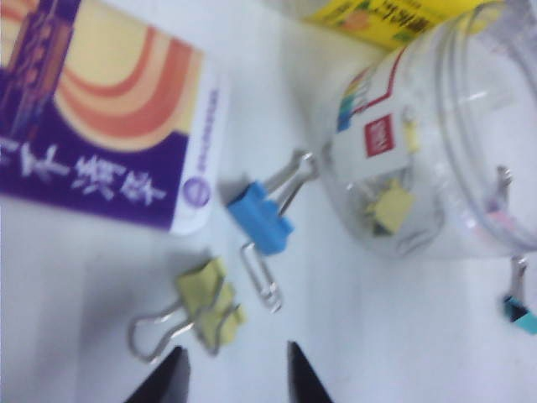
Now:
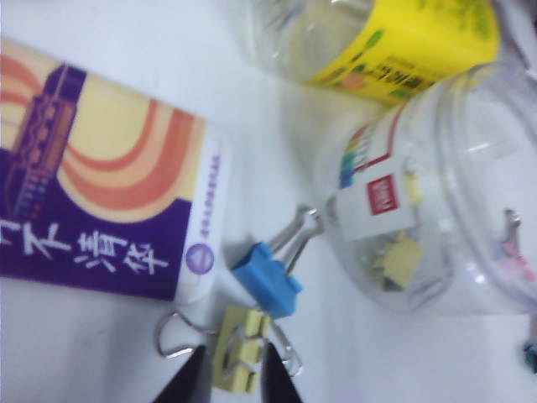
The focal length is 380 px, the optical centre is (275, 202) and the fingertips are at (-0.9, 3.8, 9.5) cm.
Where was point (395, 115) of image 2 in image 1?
[397, 56]
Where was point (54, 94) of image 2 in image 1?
[49, 12]
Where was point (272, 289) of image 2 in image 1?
[265, 227]
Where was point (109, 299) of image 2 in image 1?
[107, 226]
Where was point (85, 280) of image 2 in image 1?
[83, 205]
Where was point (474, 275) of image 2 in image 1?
[466, 221]
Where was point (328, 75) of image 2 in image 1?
[331, 12]
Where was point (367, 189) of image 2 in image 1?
[365, 131]
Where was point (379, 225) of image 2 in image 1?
[374, 166]
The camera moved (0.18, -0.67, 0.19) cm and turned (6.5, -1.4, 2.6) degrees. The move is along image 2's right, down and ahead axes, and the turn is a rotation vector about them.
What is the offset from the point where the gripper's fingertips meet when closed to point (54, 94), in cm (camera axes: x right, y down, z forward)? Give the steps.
Match in image 1: (49, 12)
Lens distortion: small
With the camera's turn undone = (49, 12) rotated by (-6.5, 1.4, -2.6) degrees = (64, 75)
Shift in y = 75 - 94 = -19 px
Pixels from centre = 75 - 202 = -127 px
Depth = (focal length × move down - pixels from centre × move ahead) / shift = (380 × (-0.67) - (-127) × 0.19) / (-19) = (-254.6 - (-24.13)) / (-19) = -230.47 / (-19) = 12.1 cm
Right of the camera = (x - centre x) × depth / focal length = (54 - 275) × 12.1 / 380 = -7.0 cm
Down from the camera = (y - centre y) × depth / focal length = (94 - 202) × 12.1 / 380 = -3.4 cm
Offset = (right, down, depth) - fingertips = (-7.0, -3.4, 12.1) - (-0.9, 3.8, 9.5) = (-6.1, -7.2, 2.6) cm
Between the fingers? no
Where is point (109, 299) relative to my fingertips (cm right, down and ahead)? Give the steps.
Match in image 1: (107, 226)
Lens distortion: small
With the camera's turn undone = (107, 226) rotated by (-6.5, 1.4, -2.6) degrees = (118, 277)
Shift in y = 277 - 299 = -22 px
Pixels from centre = 277 - 202 = 75 px
Depth = (focal length × move down - pixels from centre × move ahead) / shift = (380 × (-0.67) - 75 × 0.19) / (-22) = (-254.6 - 14.25) / (-22) = -268.85 / (-22) = 12.2 cm
Right of the camera = (x - centre x) × depth / focal length = (109 - 275) × 12.2 / 380 = -5.3 cm
Down from the camera = (y - centre y) × depth / focal length = (299 - 202) × 12.2 / 380 = 3.1 cm
Offset = (right, down, depth) - fingertips = (-5.3, 3.1, 12.2) - (-0.9, 3.8, 9.5) = (-4.4, -0.7, 2.7) cm
Between the fingers? no
